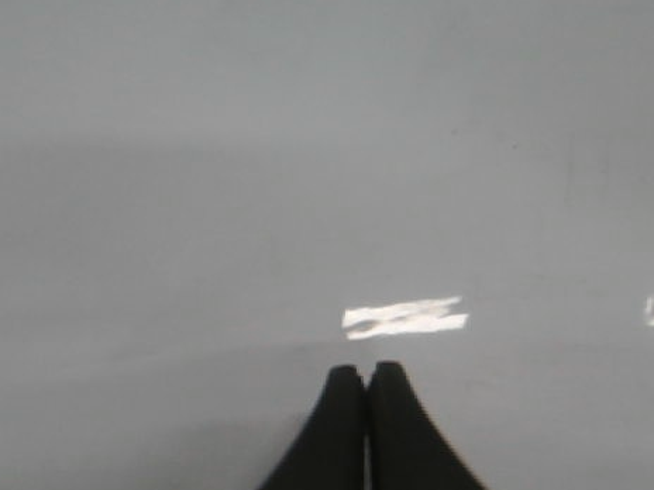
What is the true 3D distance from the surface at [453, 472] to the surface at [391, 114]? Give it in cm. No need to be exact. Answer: 9
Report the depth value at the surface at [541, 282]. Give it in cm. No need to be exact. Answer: 15
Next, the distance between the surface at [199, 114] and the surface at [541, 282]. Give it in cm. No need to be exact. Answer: 8
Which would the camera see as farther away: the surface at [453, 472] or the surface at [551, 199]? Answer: surface at [551, 199]
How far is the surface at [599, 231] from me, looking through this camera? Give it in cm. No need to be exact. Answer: 15
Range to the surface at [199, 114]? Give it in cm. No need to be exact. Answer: 15
